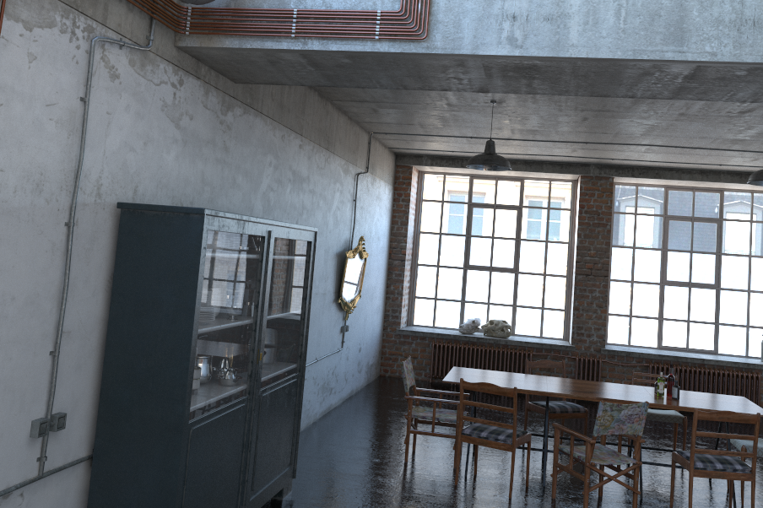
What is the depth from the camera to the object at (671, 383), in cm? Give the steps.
Edge pixels: (671, 364), (669, 397)
Physical size across the line of sight ≈ 33.4 cm
Apparent size = sqrt((671 - 669)^2 + (397 - 364)^2) = 33 px
Focal length ≈ 750 px
Distance from the camera = focal length * physical size / apparent size = 750 * 33.4 / 33 = 759.1 cm
